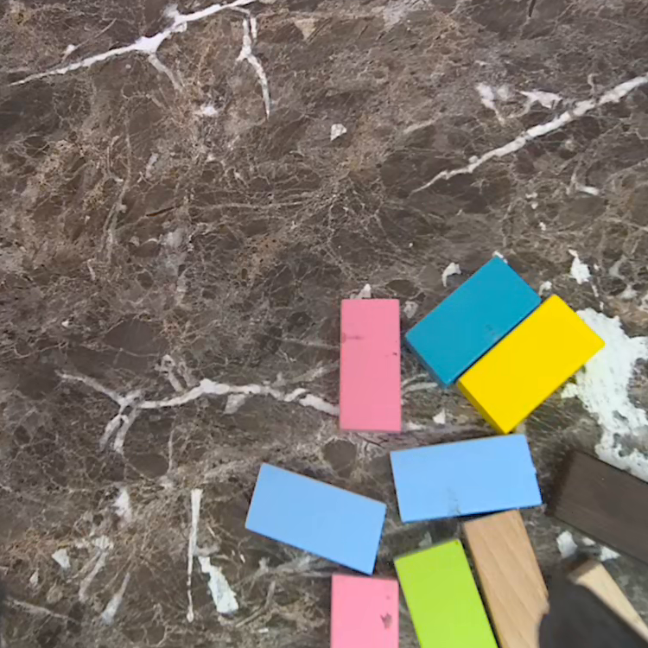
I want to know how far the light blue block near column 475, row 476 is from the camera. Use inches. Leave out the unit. 10.1
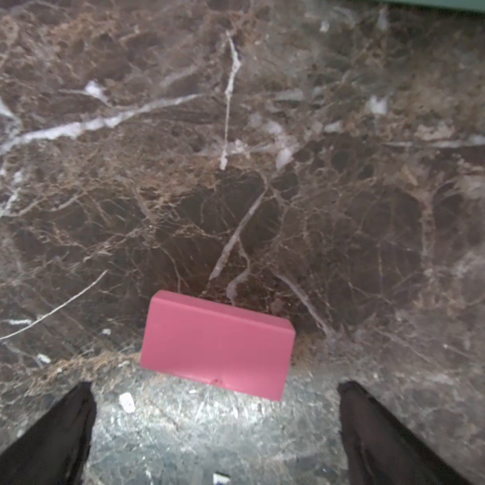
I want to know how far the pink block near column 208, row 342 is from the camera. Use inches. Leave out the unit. 4.4
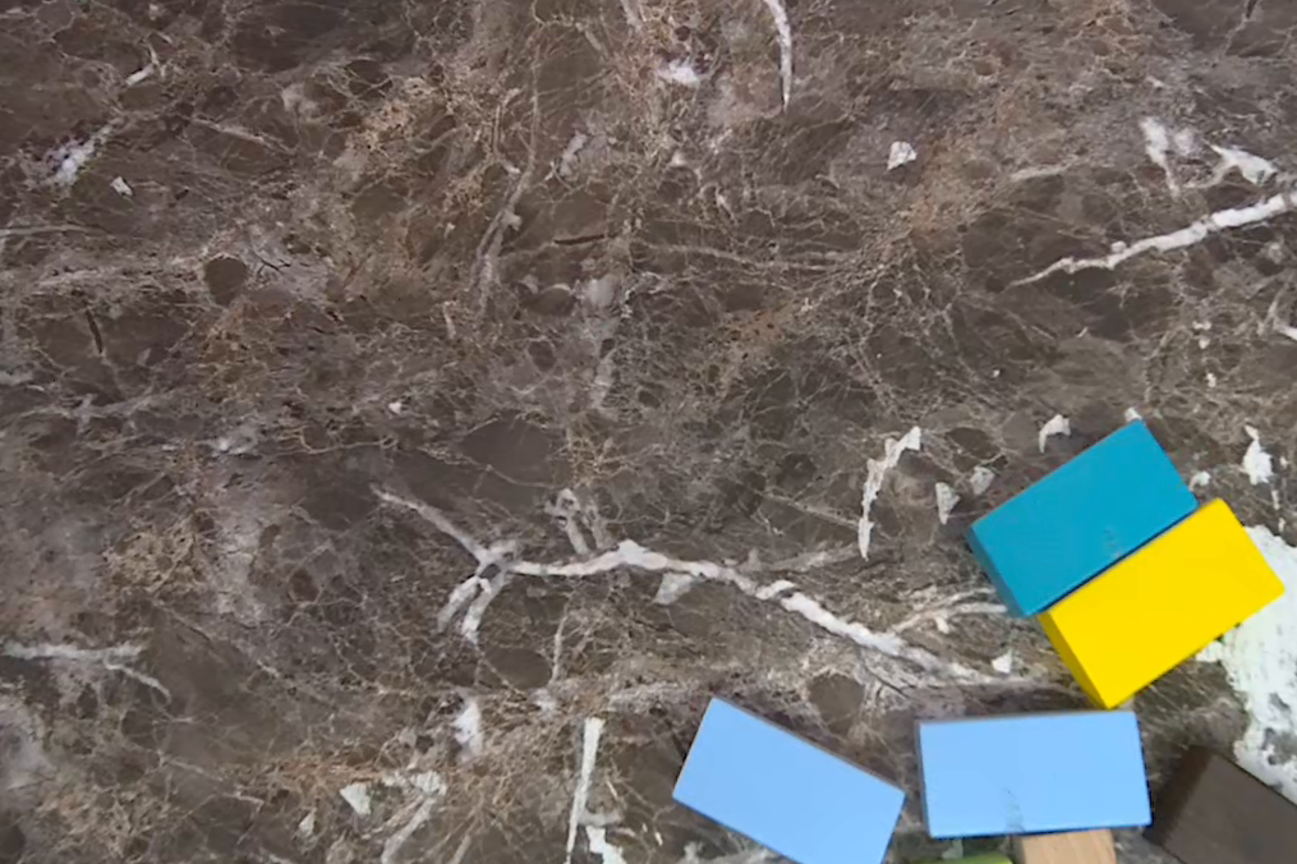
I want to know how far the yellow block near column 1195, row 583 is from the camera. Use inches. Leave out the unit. 9.7
